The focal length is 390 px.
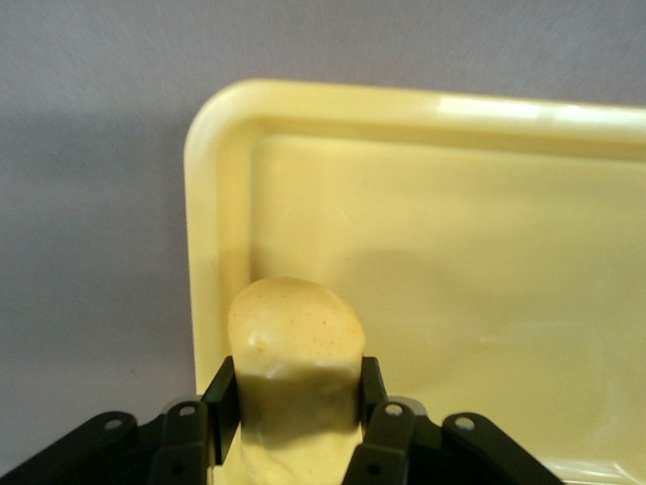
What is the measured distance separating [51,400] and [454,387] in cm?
26.2

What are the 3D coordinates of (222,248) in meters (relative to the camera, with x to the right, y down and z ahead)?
(-0.056, 0.001, 0.211)

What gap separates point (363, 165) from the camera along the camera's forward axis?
0.201m

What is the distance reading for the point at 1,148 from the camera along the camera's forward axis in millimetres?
204

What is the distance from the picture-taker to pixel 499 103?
0.178 metres

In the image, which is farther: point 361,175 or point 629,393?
point 629,393

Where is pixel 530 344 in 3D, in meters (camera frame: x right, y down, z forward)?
(0.124, 0.059, 0.235)

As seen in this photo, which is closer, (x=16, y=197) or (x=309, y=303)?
(x=309, y=303)

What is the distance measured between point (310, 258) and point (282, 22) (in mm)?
117

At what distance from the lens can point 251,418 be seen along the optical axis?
14.5 cm

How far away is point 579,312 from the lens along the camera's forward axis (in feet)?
0.751

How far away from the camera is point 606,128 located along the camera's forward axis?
0.185 m

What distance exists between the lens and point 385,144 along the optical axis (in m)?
0.198

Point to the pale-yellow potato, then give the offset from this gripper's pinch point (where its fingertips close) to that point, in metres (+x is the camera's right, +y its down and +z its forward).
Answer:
(295, 349), offset (-0.001, -0.026, -0.026)

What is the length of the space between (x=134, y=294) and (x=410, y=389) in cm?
17.7

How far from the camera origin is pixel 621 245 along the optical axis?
0.215 metres

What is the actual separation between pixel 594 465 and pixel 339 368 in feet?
0.777

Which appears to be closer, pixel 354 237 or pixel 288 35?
pixel 288 35
